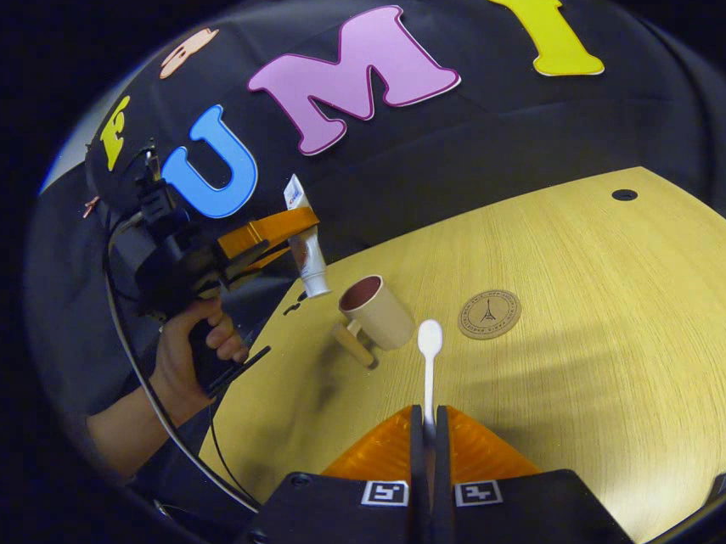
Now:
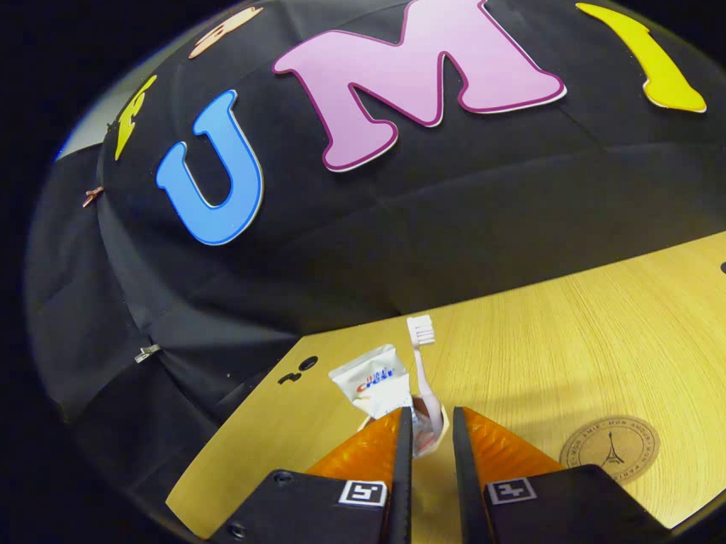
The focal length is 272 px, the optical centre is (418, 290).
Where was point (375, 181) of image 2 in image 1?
[335, 157]
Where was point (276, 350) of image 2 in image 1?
[277, 293]
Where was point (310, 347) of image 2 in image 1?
[303, 284]
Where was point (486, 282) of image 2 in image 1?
[423, 216]
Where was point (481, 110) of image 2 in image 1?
[399, 104]
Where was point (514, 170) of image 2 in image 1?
[428, 139]
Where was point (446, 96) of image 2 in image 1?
[374, 97]
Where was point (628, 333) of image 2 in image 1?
[516, 241]
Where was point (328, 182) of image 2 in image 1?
[303, 161]
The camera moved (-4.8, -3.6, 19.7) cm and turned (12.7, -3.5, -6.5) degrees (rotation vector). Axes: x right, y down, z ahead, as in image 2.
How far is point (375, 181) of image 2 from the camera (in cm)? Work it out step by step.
In image 1: (335, 157)
Lens distortion: too large to triangulate
Depth ≈ 34.9 cm
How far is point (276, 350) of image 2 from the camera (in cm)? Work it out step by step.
In image 1: (277, 293)
Lens distortion: too large to triangulate
Depth ≈ 63.1 cm
